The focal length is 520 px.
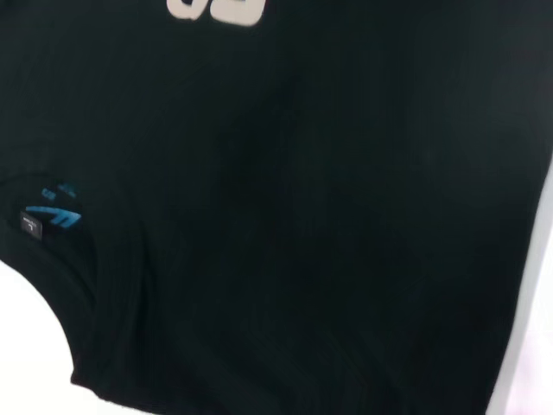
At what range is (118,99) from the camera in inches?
12.68

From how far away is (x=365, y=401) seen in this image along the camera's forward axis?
0.229 meters

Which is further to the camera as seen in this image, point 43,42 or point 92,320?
point 43,42

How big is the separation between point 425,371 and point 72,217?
0.217 meters

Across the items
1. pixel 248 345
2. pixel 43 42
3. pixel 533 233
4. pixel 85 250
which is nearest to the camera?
pixel 533 233

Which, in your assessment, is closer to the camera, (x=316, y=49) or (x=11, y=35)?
(x=316, y=49)

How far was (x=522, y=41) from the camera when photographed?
0.755ft

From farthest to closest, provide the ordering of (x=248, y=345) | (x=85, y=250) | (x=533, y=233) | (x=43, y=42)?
(x=43, y=42), (x=85, y=250), (x=248, y=345), (x=533, y=233)

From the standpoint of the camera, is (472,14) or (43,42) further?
(43,42)

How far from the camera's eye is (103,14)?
0.343m

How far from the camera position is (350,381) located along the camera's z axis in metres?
0.233

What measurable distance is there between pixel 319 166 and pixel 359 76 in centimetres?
4.8

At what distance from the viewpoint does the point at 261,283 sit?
259mm

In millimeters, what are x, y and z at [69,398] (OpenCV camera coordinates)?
(-116, 104, 289)

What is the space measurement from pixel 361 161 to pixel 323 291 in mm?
65

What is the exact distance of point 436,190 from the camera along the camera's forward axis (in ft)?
0.766

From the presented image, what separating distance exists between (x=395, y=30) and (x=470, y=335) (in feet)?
0.478

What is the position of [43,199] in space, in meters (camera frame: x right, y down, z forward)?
(-0.148, -0.006, 0.328)

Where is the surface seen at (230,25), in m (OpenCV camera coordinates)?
(-0.029, -0.104, 0.298)

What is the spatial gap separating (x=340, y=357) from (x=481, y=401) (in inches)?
2.37

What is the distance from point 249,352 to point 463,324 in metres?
0.100

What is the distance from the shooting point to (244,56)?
289 millimetres

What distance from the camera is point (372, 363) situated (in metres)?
0.231
